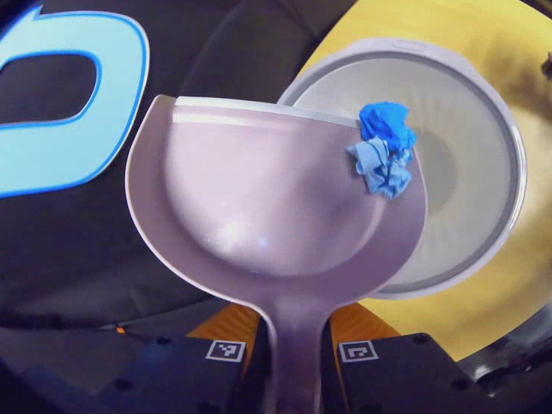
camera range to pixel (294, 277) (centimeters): 15
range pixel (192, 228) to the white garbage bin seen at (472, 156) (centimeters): 22
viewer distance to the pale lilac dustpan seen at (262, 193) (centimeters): 16
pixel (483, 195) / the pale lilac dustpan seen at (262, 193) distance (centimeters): 17
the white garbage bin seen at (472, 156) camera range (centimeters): 14
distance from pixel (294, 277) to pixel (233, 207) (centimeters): 7
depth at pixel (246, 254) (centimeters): 15
